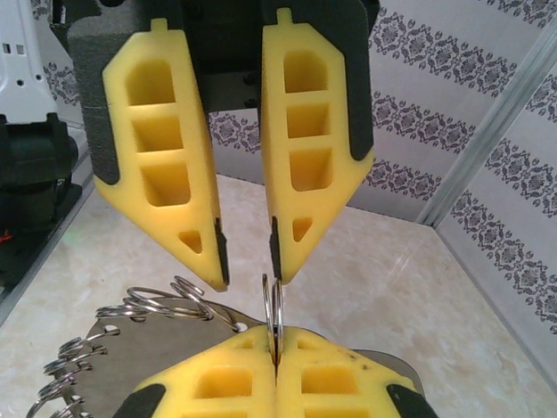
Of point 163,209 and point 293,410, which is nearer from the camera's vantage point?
point 293,410

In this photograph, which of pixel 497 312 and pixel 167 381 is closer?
pixel 167 381

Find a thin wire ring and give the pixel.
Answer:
[273,306]

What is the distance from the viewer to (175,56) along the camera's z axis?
84 mm

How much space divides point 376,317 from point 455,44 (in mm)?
537

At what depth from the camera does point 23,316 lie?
339 mm

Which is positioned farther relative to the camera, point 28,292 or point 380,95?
point 380,95

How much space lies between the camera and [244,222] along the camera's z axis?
0.597 meters

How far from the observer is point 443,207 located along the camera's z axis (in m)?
0.852

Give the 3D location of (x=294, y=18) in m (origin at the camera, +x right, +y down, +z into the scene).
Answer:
(0.004, -0.047, 0.086)

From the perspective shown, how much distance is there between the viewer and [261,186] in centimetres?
72.2

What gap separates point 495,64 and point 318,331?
2.082 feet

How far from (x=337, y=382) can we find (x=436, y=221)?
2.903 ft

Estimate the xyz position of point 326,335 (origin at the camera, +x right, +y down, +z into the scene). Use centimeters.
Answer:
(6.2, 16.3, 44.9)

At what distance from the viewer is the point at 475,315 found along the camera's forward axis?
0.594 m

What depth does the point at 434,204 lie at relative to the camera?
2.828 ft

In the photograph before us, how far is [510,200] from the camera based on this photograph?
0.696 meters

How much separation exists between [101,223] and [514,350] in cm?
65.8
